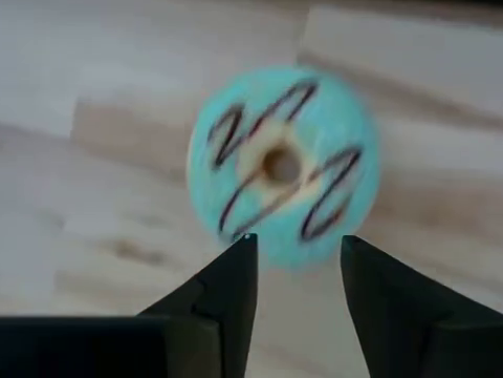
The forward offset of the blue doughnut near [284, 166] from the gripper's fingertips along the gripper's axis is 4.0 cm.
